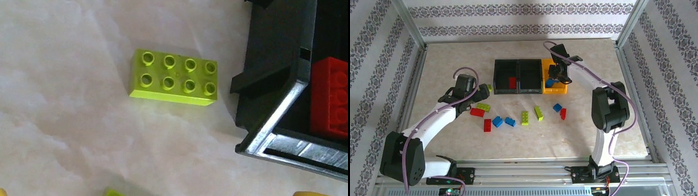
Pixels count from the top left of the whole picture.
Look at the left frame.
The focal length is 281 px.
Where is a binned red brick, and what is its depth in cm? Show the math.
Pixel: (336, 98)
Opposite edges: (335, 58), (335, 136)
Apparent size = 136 - 58 = 78 px
True size ≈ 6.6 cm
Distance from the camera = focal length × true size / apparent size = 281 × 6.6 / 78 = 23.8 cm
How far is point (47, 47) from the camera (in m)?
0.204
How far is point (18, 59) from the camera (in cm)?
19.7
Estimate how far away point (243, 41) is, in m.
0.249
